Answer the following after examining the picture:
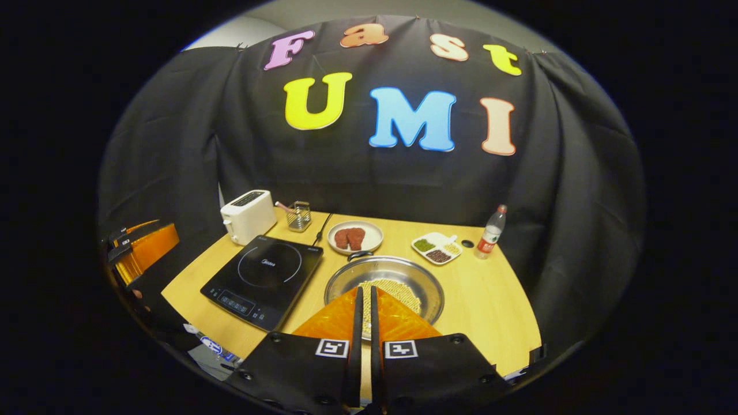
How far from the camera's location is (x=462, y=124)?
2.076 feet

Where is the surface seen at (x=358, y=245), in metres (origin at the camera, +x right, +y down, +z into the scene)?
(-0.043, 0.135, 0.641)

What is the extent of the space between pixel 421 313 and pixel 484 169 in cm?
70.7

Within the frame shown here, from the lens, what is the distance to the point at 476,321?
1.087 feet

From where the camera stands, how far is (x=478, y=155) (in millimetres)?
677

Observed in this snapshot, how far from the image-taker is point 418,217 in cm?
84.1

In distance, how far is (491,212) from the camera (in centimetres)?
77.0

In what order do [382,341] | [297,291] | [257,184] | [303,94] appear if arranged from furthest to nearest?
[257,184], [303,94], [297,291], [382,341]

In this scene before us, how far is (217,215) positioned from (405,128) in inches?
44.45

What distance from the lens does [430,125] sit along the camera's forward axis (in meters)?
0.658

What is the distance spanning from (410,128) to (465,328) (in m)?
0.797

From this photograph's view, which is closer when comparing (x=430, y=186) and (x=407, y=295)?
(x=407, y=295)

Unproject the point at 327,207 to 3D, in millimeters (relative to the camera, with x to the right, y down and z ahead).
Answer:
(-211, -24, 887)

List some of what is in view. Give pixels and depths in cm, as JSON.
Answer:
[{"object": "wooden table", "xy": [490, 300], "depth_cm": 39.2}, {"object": "induction cooktop", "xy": [262, 276], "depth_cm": 40.5}, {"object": "pot", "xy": [386, 272], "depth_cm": 48.9}]

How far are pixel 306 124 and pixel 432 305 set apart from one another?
0.885m

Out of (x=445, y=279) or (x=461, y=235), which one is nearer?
(x=445, y=279)

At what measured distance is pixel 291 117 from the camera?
0.700 meters

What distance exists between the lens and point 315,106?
2.194 feet
